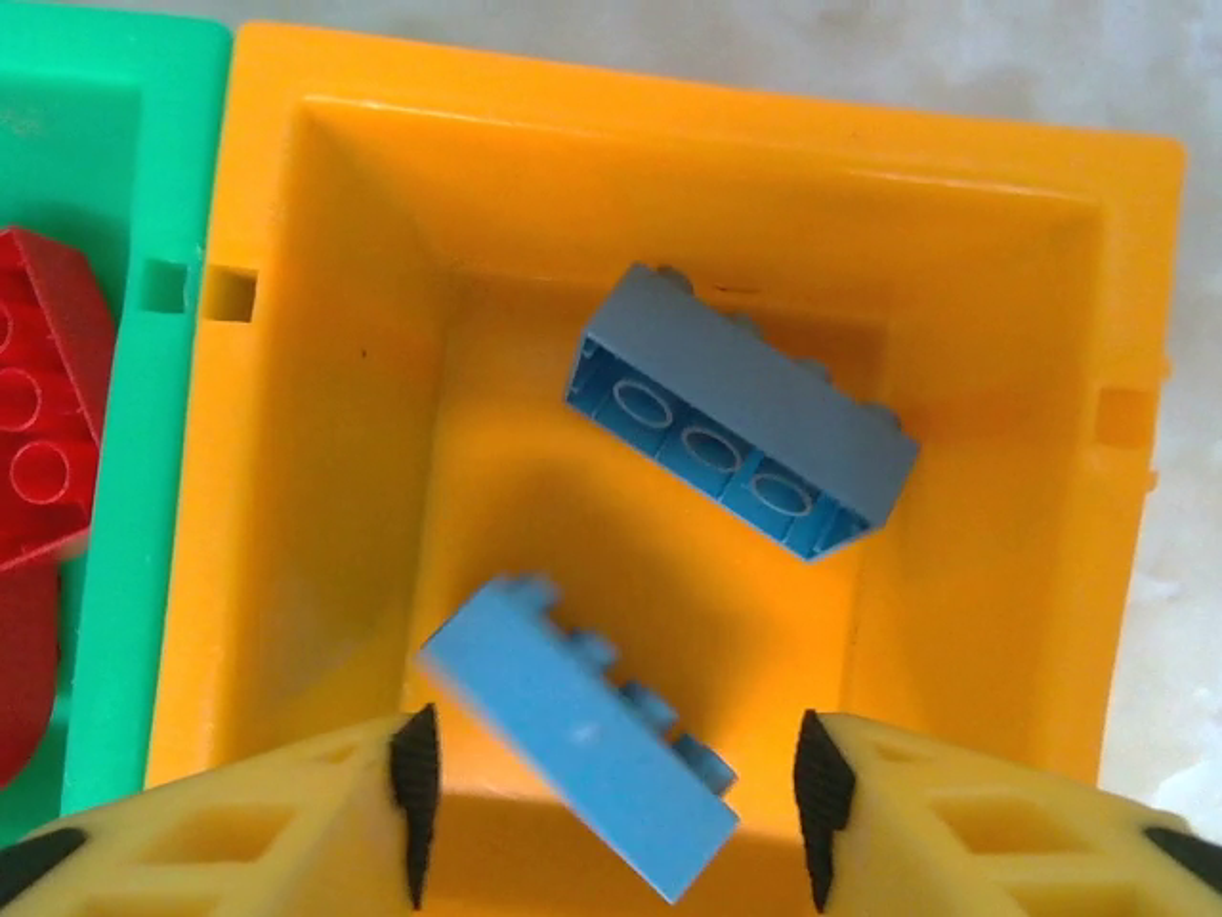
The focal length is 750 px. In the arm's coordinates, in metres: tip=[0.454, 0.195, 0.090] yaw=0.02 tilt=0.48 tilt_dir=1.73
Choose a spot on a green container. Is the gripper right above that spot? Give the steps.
Green container: pixel (111, 96)
Going straight down, the gripper lands at: (637, 632)
Gap right in the image ≈ -0.066 m
Gap up in the image ≈ 0.084 m
Image right, in the arm's axes = (cos(yaw), sin(yaw)) = (cos(0.02), sin(0.02)) = (1.000, 0.020)
Image up, in the arm's axes = (-sin(yaw), cos(yaw)) = (-0.020, 1.000)
Move = gap right × image right + gap up × image up = -0.066 × (1.000, 0.020) + 0.084 × (-0.020, 1.000) = (-0.068, 0.083) m
Target = tip + move = (0.454, 0.195) + (-0.068, 0.083) = (0.386, 0.278) m
Distance to move = √((-0.068)² + 0.083²) = 0.107 m
Lined up (within 0.02 m)? 0.107 ≥ 0.02, so no
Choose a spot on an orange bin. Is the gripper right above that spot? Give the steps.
Orange bin: pixel (430, 211)
Going straight down, the gripper lands at: (637, 632)
Gap right in the image ≈ -0.033 m
Gap up in the image ≈ 0.081 m
Image right, in the arm's axes = (cos(yaw), sin(yaw)) = (cos(0.02), sin(0.02)) = (1.000, 0.020)
Image up, in the arm's axes = (-sin(yaw), cos(yaw)) = (-0.020, 1.000)
Move = gap right × image right + gap up × image up = -0.033 × (1.000, 0.020) + 0.081 × (-0.020, 1.000) = (-0.035, 0.080) m
Target = tip + move = (0.454, 0.195) + (-0.035, 0.080) = (0.419, 0.275) m
Distance to move = √((-0.035)² + 0.080²) = 0.087 m
Lined up (within 0.02 m)? 0.087 ≥ 0.02, so no
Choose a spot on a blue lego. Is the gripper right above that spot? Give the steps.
Blue lego: pixel (646, 793)
Going straight down, the gripper lands at: (637, 632)
Gap right in the image ≈ 0.003 m
Gap up in the image ≈ -0.023 m
Image right, in the arm's axes = (cos(yaw), sin(yaw)) = (cos(0.02), sin(0.02)) = (1.000, 0.020)
Image up, in the arm's axes = (-sin(yaw), cos(yaw)) = (-0.020, 1.000)
Move = gap right × image right + gap up × image up = 0.003 × (1.000, 0.020) + (-0.023) × (-0.020, 1.000) = (0.003, -0.023) m
Target = tip + move = (0.454, 0.195) + (0.003, -0.023) = (0.457, 0.172) m
Distance to move = √(0.003² + (-0.023)²) = 0.023 m
Lined up (within 0.02 m)? 0.023 ≥ 0.02, so no
